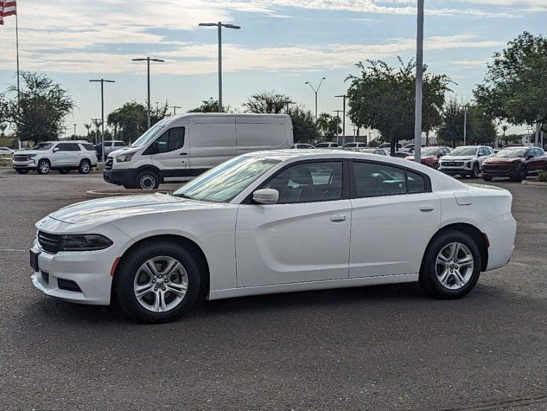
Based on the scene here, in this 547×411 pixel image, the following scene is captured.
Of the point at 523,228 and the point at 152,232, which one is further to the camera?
the point at 523,228

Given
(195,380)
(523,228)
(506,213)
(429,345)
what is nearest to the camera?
(195,380)

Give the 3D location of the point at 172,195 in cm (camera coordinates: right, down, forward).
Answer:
(-95, -10, 662)

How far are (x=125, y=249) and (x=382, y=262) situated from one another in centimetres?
224

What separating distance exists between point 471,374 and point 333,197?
220 cm

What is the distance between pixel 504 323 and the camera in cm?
561

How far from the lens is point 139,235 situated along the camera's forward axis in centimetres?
537

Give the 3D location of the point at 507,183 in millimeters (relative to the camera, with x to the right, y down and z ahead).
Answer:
(9693, -930, 29241)

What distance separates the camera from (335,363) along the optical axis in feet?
14.8

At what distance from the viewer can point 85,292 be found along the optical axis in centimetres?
523

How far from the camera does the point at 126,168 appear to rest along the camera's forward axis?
19.5 m

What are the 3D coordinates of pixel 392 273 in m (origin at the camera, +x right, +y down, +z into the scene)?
(1.05, 0.60, 6.24)

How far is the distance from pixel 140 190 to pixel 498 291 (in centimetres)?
1371

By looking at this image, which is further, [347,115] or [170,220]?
[347,115]

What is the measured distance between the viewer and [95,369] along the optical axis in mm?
4315

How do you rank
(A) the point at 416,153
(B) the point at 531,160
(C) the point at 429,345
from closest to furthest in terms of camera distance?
(C) the point at 429,345 → (A) the point at 416,153 → (B) the point at 531,160

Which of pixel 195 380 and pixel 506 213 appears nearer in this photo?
pixel 195 380

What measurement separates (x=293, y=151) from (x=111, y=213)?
189cm

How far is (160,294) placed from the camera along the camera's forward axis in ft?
17.9

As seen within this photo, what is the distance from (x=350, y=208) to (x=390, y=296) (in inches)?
41.7

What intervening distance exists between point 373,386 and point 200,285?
1.96 meters

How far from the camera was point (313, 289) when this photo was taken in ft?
19.5

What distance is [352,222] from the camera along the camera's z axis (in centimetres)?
603
